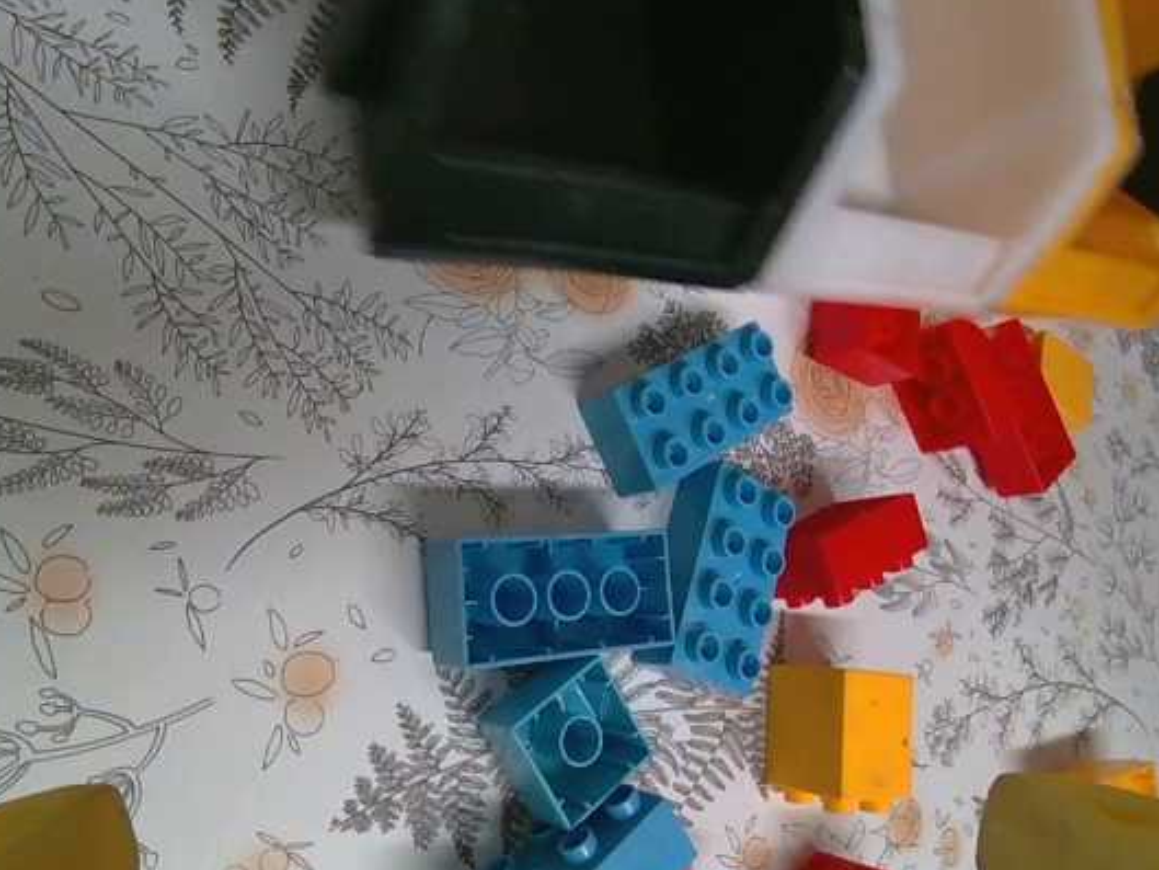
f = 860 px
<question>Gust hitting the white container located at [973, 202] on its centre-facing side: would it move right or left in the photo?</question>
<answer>right</answer>
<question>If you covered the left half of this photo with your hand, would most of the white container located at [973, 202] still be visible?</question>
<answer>yes</answer>
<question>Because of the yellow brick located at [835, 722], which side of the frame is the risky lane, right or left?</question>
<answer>right</answer>
